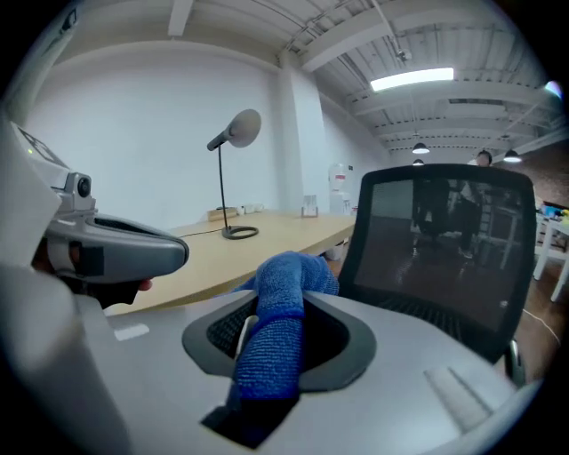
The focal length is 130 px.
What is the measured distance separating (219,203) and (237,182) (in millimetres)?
276

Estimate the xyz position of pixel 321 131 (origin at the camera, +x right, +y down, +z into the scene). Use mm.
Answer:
(512, -1200, 1507)

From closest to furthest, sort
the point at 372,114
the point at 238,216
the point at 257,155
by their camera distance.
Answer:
1. the point at 238,216
2. the point at 257,155
3. the point at 372,114

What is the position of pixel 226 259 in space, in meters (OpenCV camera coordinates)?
(-0.154, 0.099, 0.351)

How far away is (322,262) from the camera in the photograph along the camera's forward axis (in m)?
0.130

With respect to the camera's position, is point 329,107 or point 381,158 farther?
point 381,158

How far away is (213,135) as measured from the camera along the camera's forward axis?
102.4 cm

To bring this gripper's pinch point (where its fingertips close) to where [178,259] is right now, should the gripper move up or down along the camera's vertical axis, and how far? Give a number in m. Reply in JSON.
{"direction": "up", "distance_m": 0.025}

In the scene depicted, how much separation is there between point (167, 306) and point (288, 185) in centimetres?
151.2

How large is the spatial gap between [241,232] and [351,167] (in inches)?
113.77

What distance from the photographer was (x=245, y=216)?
111.0cm

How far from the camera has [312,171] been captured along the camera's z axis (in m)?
1.482

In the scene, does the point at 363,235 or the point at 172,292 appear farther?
the point at 363,235

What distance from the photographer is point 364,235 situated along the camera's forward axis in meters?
0.333

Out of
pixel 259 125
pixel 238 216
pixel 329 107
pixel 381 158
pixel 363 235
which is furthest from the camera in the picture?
pixel 381 158

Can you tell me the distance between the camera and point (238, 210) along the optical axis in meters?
1.182

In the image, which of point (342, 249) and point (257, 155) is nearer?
point (257, 155)

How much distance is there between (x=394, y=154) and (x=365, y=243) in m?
6.081

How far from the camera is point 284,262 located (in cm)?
10.8

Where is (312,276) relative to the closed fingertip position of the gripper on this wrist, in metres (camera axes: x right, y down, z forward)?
(0.033, -0.007, 0.004)

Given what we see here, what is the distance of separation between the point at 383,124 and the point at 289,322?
17.890 feet

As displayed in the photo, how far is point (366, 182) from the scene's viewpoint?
35.8 centimetres

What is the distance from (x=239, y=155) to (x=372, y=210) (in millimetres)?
1272

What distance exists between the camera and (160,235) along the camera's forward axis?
3.41 inches

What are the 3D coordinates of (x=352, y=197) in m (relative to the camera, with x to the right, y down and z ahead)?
(1.547, -0.583, 2.721)

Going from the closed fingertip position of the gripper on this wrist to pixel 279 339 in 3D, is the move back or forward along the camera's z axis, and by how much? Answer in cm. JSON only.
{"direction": "back", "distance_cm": 4.8}

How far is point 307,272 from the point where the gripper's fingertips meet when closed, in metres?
0.031
